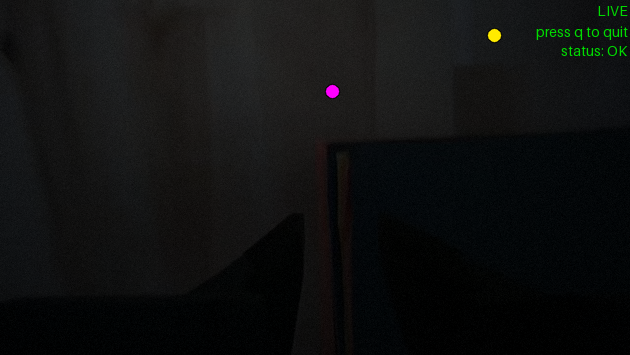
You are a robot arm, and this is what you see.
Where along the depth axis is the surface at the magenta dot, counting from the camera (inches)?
5.2in
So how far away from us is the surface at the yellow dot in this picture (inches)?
5.8in
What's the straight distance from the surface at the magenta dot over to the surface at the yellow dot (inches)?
3.3in
